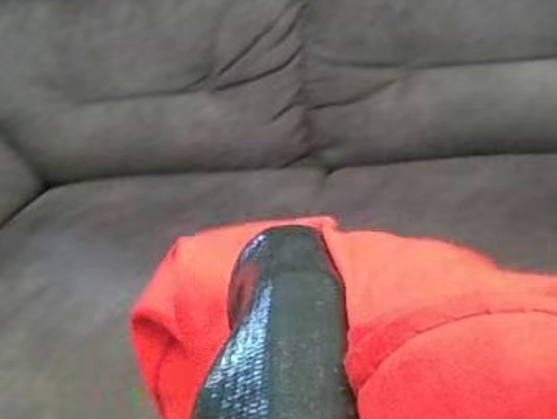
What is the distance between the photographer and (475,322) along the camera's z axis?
0.06 m

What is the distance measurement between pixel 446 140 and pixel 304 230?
2.654ft

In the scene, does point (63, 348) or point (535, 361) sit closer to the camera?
point (535, 361)

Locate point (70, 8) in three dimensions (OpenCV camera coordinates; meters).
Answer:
(-0.316, -0.306, 0.976)

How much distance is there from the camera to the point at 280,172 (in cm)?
93.6

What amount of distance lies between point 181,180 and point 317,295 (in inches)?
35.02

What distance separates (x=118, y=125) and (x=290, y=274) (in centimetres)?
94.5

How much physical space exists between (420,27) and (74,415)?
25.11 inches

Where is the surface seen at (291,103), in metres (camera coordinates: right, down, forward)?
(0.020, -0.157, 0.940)

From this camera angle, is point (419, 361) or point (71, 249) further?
point (71, 249)

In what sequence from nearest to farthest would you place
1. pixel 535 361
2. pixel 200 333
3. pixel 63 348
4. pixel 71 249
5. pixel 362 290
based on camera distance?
pixel 535 361
pixel 362 290
pixel 200 333
pixel 63 348
pixel 71 249

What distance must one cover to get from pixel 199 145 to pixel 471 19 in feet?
1.40

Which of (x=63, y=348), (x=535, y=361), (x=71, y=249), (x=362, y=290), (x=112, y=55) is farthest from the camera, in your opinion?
(x=112, y=55)

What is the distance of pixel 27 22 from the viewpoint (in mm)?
992

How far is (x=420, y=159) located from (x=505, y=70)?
16.3cm

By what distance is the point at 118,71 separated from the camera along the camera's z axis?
0.97 metres

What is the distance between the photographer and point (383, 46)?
87.9cm

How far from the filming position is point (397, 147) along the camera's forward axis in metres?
0.89

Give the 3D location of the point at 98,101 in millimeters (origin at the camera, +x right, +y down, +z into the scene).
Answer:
(-276, -166, 986)

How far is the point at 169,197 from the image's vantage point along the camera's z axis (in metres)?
0.90

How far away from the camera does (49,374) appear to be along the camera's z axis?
64.6 centimetres

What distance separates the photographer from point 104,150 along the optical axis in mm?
994
